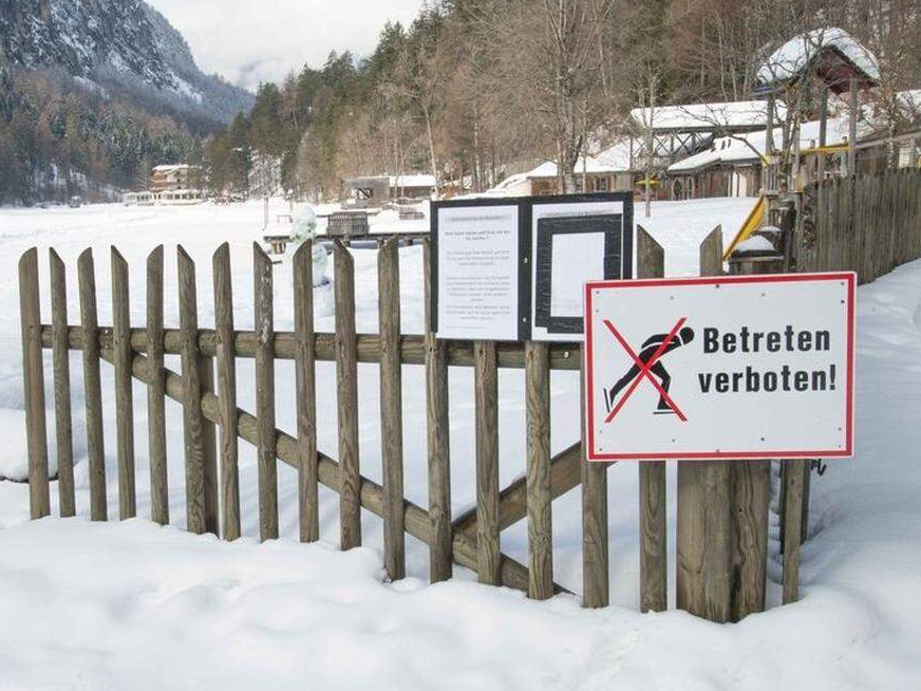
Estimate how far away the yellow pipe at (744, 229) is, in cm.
357.6
